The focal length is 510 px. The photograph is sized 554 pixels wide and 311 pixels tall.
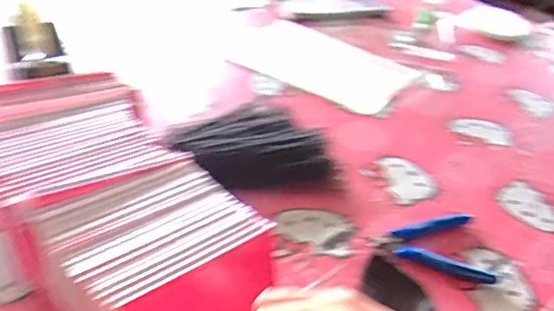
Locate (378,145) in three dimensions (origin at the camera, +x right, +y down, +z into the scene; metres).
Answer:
(0.125, -0.012, 0.628)

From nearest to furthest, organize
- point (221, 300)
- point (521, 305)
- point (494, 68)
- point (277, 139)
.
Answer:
point (221, 300) < point (521, 305) < point (277, 139) < point (494, 68)

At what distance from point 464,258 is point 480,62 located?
0.487m

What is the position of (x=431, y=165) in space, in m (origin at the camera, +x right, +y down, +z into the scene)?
(0.185, 0.012, 0.611)

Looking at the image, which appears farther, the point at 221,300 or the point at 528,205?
the point at 528,205

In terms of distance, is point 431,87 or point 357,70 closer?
point 431,87

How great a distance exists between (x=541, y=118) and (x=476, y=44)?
24.9 centimetres

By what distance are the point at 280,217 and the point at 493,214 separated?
233mm

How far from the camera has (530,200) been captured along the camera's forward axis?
582 millimetres

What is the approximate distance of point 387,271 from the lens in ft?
1.472

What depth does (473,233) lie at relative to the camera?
1.718 feet

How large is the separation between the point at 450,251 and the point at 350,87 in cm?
55.2

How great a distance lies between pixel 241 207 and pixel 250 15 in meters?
0.694

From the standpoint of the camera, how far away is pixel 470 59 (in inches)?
34.62

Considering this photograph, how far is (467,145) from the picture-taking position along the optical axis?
0.661 meters

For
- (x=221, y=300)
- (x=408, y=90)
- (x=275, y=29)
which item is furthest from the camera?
(x=275, y=29)

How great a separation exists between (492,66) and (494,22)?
340 mm

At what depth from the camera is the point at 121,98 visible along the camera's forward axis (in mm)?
524

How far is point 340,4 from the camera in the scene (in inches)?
41.99

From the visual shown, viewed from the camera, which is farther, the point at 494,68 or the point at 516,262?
the point at 494,68

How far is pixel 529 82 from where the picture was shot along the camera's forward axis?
0.838 m

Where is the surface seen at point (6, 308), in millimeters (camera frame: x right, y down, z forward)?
(-212, 120, 400)

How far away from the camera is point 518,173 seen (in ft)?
2.035
